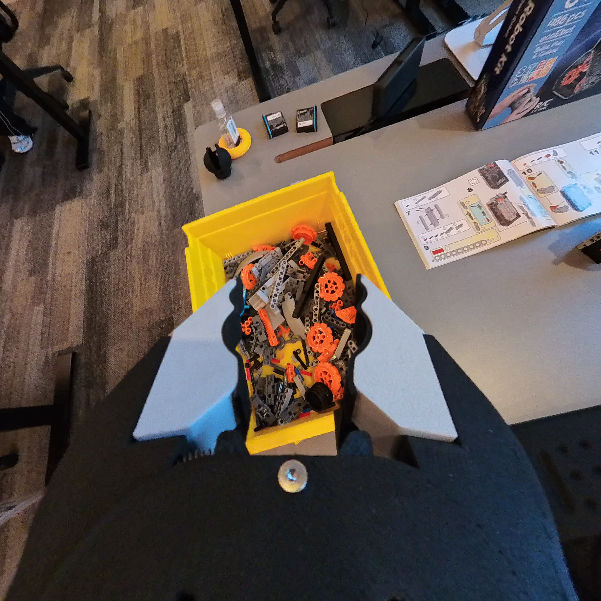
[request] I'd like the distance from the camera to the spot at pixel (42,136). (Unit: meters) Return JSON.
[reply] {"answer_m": 1.895}
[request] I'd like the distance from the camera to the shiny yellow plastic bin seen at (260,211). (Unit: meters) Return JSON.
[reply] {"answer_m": 0.347}
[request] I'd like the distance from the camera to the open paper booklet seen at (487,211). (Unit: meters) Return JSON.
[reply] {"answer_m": 0.364}
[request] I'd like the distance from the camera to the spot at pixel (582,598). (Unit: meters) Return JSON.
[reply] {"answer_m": 0.252}
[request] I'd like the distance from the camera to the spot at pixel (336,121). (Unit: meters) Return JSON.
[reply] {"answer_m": 0.482}
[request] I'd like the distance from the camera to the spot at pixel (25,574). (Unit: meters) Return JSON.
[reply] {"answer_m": 0.042}
